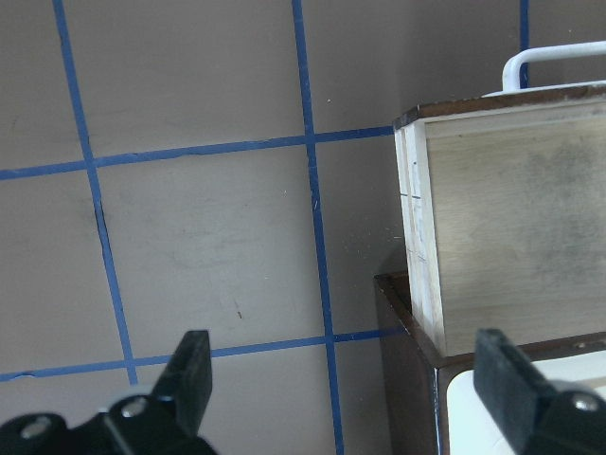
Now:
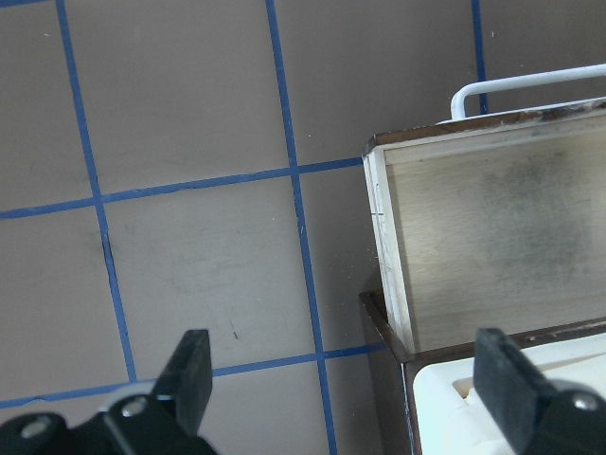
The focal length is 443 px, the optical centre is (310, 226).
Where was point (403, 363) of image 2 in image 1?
[437, 368]
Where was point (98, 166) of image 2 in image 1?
[89, 125]
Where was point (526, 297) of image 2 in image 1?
[565, 292]
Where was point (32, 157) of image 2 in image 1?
[15, 112]
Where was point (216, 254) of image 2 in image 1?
[221, 228]
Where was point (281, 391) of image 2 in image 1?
[287, 373]
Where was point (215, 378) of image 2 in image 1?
[216, 360]
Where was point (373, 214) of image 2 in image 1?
[403, 195]
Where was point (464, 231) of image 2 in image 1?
[503, 218]
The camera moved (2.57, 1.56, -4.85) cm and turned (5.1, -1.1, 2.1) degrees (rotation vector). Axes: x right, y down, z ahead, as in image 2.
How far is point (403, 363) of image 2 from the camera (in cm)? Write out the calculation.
Match in image 1: (437, 368)
Lens distortion: small
Corrected for the turn = (437, 368) rotated by (-5.1, 1.1, -2.1) degrees = (457, 409)
Parallax in x = 457 - 403 = 54 px
Pixels from centre = 457 - 310 = 147 px
Depth = (focal length * move right - pixels from centre * move ahead) / parallax = (443 * 2.57 - 147 * (-4.85)) / 54 = (1138.51 - (-712.95)) / 54 = 1851.46 / 54 = 34.3 cm
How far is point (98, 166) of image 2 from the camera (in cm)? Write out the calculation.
Match in image 1: (89, 125)
Lens distortion: small
Corrected for the turn = (89, 125) rotated by (-5.1, 1.1, -2.1) degrees = (100, 174)
Parallax in y = 174 - 166 = 8 px, too small to triangulate
Estimated depth: about 52.9 cm
